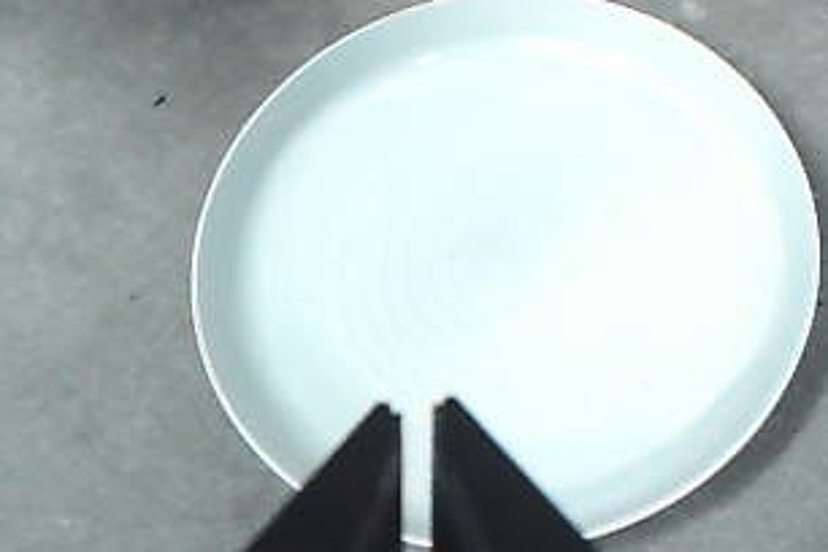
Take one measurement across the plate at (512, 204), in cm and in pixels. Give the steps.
Actual span ≈ 18.4 cm
Edges: (194, 280), (818, 250)
Apparent span = √((818 - 194)² + (280 - 250)²) = 625 px
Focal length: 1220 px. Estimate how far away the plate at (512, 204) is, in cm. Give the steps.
Distance from the camera = focal length × actual span / apparent span = 1220 × 18.4 / 625 = 35.9 cm
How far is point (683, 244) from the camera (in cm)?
36.6
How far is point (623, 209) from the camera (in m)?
0.376
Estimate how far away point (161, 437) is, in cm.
36.6
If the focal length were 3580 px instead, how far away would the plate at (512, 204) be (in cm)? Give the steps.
Distance from the camera = focal length × actual span / apparent span = 3580 × 18.4 / 625 = 105.4 cm
